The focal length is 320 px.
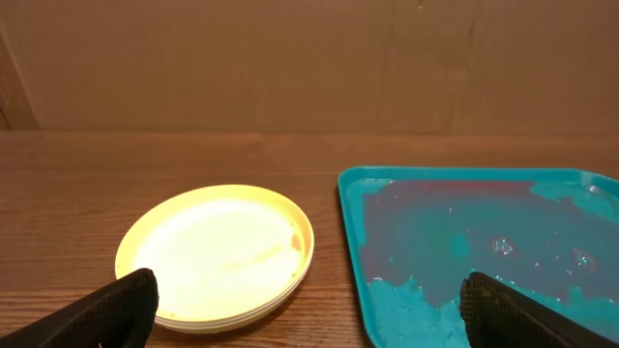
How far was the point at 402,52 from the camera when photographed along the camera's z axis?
0.556 metres

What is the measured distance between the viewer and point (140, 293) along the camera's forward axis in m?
0.086

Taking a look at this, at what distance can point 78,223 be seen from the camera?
1.199 ft

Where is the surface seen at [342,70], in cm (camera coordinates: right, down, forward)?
(5.7, -19.0, 56.7)

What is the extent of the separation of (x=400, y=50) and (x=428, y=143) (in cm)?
17.6

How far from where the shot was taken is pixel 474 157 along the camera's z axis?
0.544m

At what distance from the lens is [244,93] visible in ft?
1.907

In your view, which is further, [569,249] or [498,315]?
[569,249]

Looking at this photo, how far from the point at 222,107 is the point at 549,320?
0.591m

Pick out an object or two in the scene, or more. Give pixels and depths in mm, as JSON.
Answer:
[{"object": "foamy turquoise tray", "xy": [484, 256], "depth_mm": 334}]

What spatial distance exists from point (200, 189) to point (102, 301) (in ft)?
1.032

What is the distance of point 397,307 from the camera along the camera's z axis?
0.908 ft

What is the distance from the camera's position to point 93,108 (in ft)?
1.917

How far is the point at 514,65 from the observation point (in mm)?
574

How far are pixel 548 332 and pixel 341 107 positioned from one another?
0.562 metres

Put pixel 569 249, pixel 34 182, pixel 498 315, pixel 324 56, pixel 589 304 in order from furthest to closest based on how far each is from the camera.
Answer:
pixel 324 56 → pixel 34 182 → pixel 569 249 → pixel 589 304 → pixel 498 315

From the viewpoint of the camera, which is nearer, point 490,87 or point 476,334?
point 476,334

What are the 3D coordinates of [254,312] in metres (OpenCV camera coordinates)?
(-0.044, 0.108, 0.245)
